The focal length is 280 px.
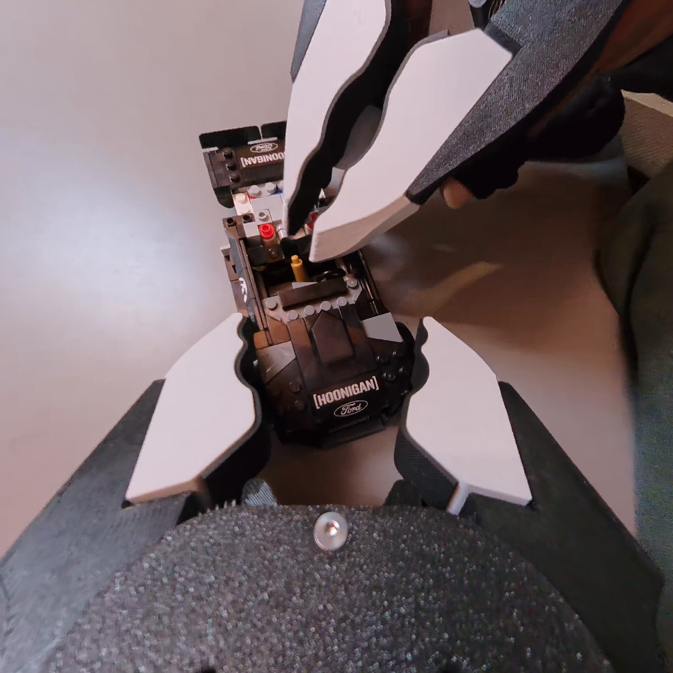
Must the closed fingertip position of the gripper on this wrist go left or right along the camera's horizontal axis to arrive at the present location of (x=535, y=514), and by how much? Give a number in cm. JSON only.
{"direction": "right", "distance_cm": 4.0}

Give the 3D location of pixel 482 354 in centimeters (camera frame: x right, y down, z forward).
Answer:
(8.3, 1.0, 16.0)

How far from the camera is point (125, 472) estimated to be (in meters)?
0.06

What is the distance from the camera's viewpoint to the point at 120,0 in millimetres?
214

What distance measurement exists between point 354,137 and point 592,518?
0.15 metres

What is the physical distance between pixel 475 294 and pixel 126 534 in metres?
0.18

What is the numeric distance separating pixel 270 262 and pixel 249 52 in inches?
7.56

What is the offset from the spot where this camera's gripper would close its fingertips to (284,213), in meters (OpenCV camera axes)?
(-0.023, -0.048, -0.013)

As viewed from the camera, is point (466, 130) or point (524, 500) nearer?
point (524, 500)

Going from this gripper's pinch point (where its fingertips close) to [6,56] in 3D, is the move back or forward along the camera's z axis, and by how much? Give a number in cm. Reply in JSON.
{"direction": "forward", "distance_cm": 4.7}

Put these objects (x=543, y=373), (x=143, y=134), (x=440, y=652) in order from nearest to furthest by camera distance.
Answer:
(x=440, y=652), (x=543, y=373), (x=143, y=134)

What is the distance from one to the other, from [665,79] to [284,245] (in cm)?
22.0

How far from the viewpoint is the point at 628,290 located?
0.550 ft

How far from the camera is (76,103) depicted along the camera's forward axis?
184 mm

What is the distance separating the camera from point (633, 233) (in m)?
0.16

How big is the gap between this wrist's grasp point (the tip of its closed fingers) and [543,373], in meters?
0.12

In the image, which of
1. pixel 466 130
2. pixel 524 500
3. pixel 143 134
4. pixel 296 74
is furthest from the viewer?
pixel 143 134

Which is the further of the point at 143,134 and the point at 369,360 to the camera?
the point at 143,134

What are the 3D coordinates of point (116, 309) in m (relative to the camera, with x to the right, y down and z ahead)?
(-0.117, -0.014, 0.150)

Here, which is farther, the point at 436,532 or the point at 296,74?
the point at 296,74

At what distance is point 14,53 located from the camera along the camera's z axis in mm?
191

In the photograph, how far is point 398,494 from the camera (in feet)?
0.19

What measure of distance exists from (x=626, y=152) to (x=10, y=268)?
44.8cm

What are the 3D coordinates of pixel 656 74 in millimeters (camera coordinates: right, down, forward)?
(167, -137, 147)

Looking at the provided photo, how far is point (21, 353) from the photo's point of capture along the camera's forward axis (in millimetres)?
139

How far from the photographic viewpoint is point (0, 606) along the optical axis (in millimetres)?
103

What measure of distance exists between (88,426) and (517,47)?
210 millimetres
